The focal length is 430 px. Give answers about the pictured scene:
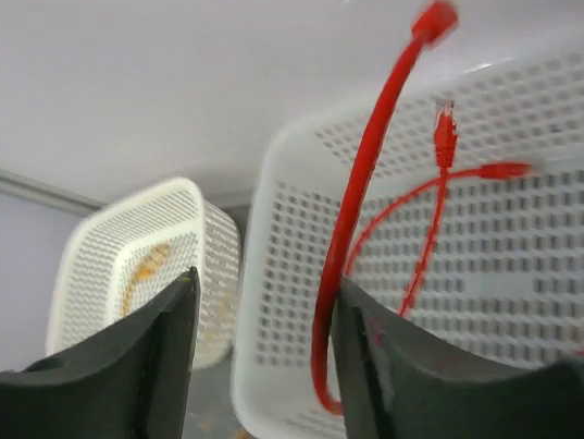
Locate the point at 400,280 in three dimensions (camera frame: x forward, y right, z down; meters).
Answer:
(0.383, 0.096, 0.054)

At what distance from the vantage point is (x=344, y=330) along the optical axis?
114 millimetres

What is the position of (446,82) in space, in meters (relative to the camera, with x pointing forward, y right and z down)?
(0.297, 0.106, -0.094)

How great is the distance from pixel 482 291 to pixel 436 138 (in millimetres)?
125

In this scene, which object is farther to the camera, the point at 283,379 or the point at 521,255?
the point at 283,379

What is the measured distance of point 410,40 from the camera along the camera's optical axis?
10.50 inches

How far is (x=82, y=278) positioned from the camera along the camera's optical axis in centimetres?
67.2

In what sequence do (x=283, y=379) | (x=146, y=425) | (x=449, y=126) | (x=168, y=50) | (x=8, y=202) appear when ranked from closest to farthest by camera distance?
1. (x=146, y=425)
2. (x=168, y=50)
3. (x=449, y=126)
4. (x=283, y=379)
5. (x=8, y=202)

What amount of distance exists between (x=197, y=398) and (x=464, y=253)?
35.7 cm

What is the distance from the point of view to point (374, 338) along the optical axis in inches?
3.48

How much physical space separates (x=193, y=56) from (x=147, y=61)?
40 mm

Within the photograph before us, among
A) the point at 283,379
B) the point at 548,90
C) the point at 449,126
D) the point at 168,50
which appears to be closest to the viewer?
the point at 548,90

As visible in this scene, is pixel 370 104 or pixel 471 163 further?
pixel 471 163

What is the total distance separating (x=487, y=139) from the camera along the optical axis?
33.6cm

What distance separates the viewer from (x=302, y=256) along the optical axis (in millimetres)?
394

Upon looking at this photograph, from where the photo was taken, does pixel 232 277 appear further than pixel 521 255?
Yes

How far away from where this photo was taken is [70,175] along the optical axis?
60.8cm

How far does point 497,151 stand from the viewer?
1.127 feet

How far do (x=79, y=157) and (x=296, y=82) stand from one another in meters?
0.34

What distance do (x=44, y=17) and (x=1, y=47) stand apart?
6.9 centimetres

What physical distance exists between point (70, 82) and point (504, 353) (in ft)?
1.36

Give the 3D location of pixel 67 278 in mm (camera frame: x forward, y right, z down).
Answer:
(657, -358, 94)

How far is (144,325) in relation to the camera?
94 millimetres
